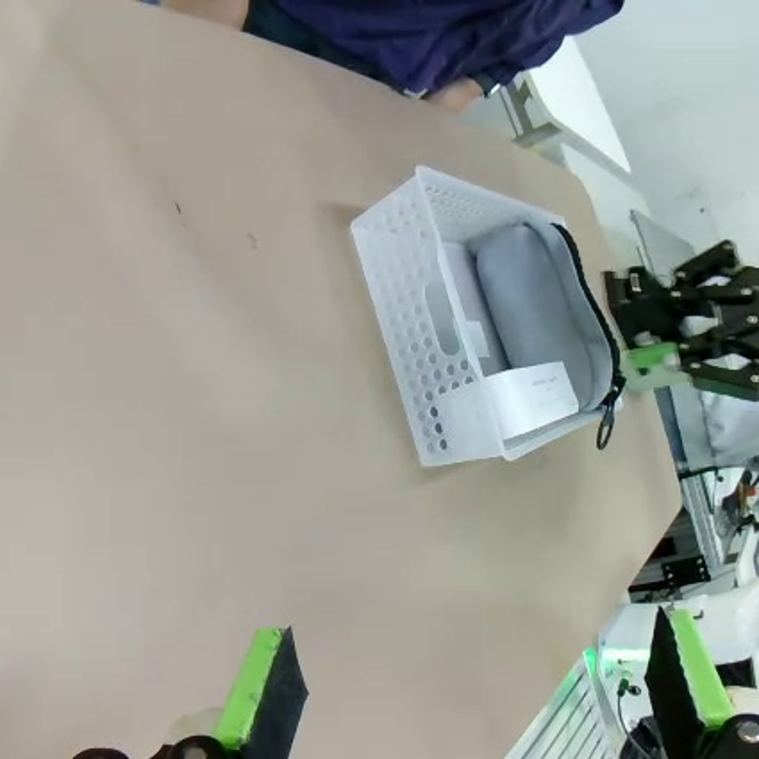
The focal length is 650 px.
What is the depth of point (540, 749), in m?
0.767
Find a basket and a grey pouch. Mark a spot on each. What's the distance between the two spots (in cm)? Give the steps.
Basket: pixel (474, 406), depth ≈ 43.2 cm
Grey pouch: pixel (545, 313), depth ≈ 58.2 cm
Difference in the image plane ≈ 12.2 cm
Depth difference = 58.2 - 43.2 = 15.0 cm
Distance = √(difference in the image plane² + depth difference²) = √(12.2² + 15.0²) = 19.3 cm
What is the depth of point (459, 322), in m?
0.418
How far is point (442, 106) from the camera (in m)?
0.671
